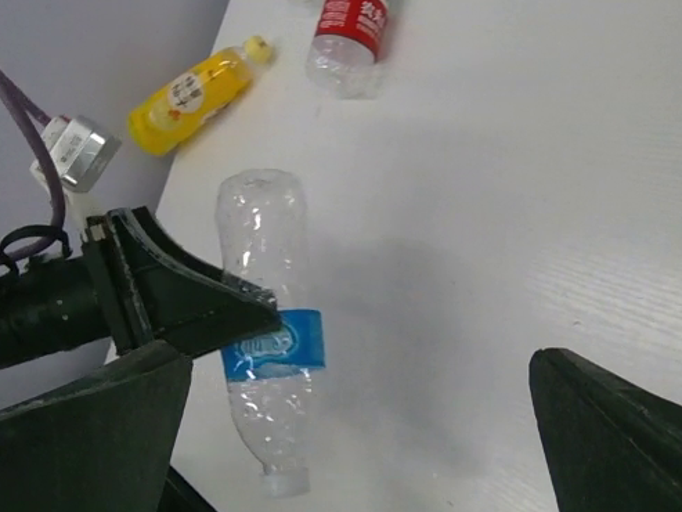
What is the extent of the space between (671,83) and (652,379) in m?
0.20

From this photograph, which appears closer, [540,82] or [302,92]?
[540,82]

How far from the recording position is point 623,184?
40.7cm

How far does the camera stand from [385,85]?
0.59 meters

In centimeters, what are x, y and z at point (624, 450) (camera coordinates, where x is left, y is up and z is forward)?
(-4.5, -3.1, 9.2)

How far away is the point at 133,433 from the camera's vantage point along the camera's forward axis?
114 millimetres

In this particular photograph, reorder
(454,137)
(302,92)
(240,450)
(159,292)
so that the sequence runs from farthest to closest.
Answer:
(302,92), (240,450), (454,137), (159,292)

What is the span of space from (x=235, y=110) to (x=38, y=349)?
456mm

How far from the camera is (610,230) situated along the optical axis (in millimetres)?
405

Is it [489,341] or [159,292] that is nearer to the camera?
[159,292]

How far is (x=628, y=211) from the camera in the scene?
39.9cm

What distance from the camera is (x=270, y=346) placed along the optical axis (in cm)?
38.3

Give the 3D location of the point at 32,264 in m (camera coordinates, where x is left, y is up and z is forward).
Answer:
(0.191, -0.006, 0.378)

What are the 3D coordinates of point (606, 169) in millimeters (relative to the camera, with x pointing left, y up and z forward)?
(-189, 61, 417)

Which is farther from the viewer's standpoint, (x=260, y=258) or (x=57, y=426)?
(x=260, y=258)

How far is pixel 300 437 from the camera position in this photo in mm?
381

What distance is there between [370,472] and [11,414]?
438mm

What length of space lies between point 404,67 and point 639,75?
226mm

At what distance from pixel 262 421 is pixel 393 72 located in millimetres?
365

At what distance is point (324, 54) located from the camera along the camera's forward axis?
22.82 inches

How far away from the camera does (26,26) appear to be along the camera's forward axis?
721 mm

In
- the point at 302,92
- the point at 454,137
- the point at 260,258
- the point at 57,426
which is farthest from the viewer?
the point at 302,92

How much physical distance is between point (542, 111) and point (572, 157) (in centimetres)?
4.9
